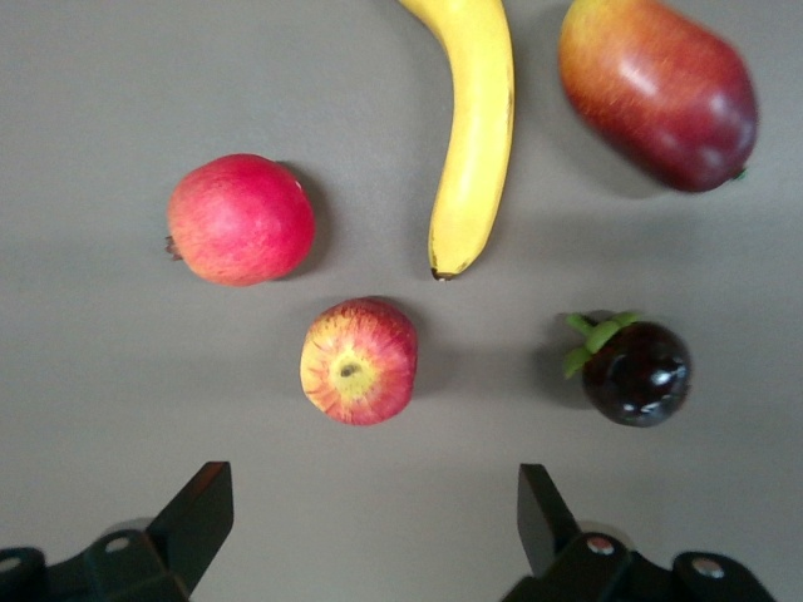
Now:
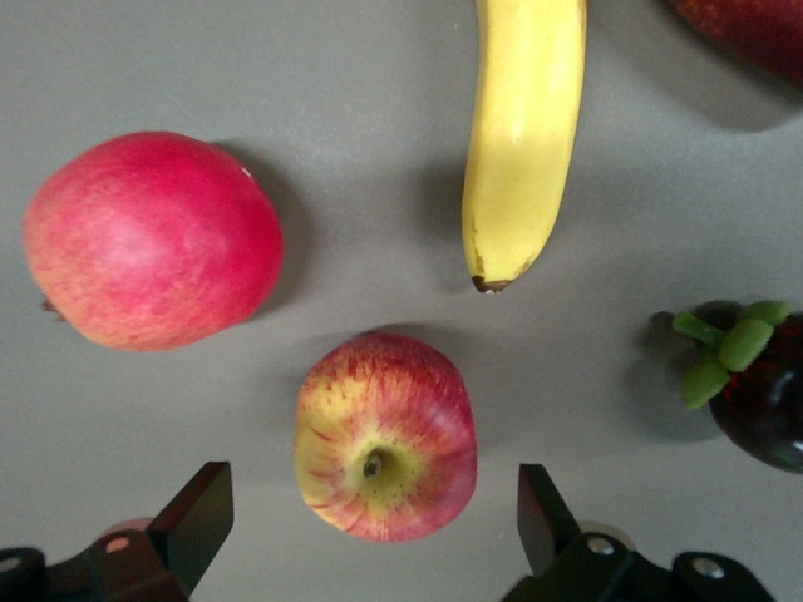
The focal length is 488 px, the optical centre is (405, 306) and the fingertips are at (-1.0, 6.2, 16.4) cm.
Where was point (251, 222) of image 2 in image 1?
[297, 215]
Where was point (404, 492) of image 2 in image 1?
[363, 391]
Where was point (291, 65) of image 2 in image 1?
[336, 119]
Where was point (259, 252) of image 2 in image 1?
[299, 233]
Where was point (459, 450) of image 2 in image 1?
[400, 369]
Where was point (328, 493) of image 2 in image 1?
[317, 383]
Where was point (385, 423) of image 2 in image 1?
[357, 345]
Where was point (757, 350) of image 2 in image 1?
[605, 339]
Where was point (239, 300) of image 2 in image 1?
[283, 260]
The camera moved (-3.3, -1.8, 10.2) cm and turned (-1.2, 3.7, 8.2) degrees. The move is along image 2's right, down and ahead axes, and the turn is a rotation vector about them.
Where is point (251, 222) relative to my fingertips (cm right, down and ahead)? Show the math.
In image 1: (297, 215)
Lens distortion: small
Without the rotation = (297, 215) rotated by (1.2, -3.7, -8.2) degrees = (250, 222)
Parallax in x = 250 - 251 = -1 px, too small to triangulate
Depth ≈ 15.9 cm
Right of the camera = (x - centre x) · depth / focal length = (251 - 405) · 15.9 / 488 = -5.0 cm
Down from the camera = (y - centre y) · depth / focal length = (222 - 306) · 15.9 / 488 = -2.7 cm
From the fingertips = (right, down, depth) - fingertips = (-5.0, -2.7, 15.9) - (-1.0, 6.2, 16.4) = (-4.0, -8.9, -0.5) cm
Would closing now pinch that exact spot? no
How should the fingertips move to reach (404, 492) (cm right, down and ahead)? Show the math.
In image 1: (363, 391)
Lens distortion: small
Without the rotation = (363, 391) rotated by (1.2, -3.7, -8.2) degrees = (343, 388)
Parallax in y = 388 - 492 = -104 px
Pixels from centre = 388 - 306 = 82 px
Depth = (focal length · move down - pixels from centre · move ahead) / parallax = (488 · (-1.8) - 82 · 10.2) / (-104) = (-878.4 - 836.4) / (-104) = -1714.8 / (-104) = 16.5 cm
Right of the camera = (x - centre x) · depth / focal length = (404 - 405) · 16.5 / 488 = 0.0 cm
Down from the camera = (y - centre y) · depth / focal length = (492 - 306) · 16.5 / 488 = 6.3 cm
From the fingertips = (right, down, depth) - fingertips = (0.0, 6.3, 16.5) - (-1.0, 6.2, 16.4) = (1.0, 0.1, 0.1) cm
Would closing now pinch that exact spot? yes
